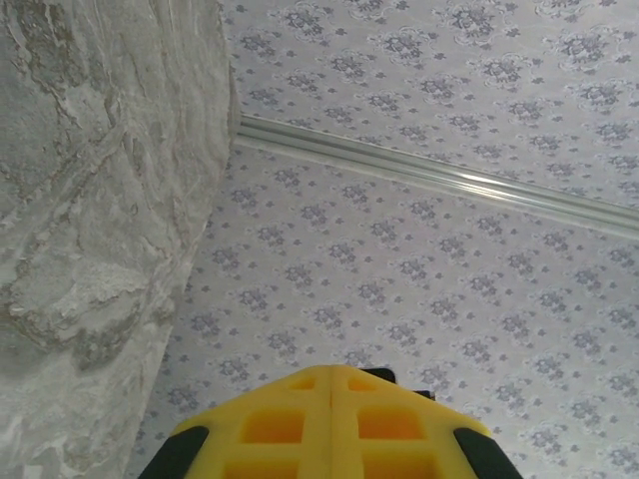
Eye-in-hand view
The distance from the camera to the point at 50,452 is 328 millimetres.
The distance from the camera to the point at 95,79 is 274 millimetres.
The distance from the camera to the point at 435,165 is 728 millimetres.
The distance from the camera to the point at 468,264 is 710 millimetres.
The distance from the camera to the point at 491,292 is 699 millimetres.
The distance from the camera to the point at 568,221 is 752 millimetres.
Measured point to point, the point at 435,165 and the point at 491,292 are 253 millimetres apart.
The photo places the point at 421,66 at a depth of 518 millimetres.
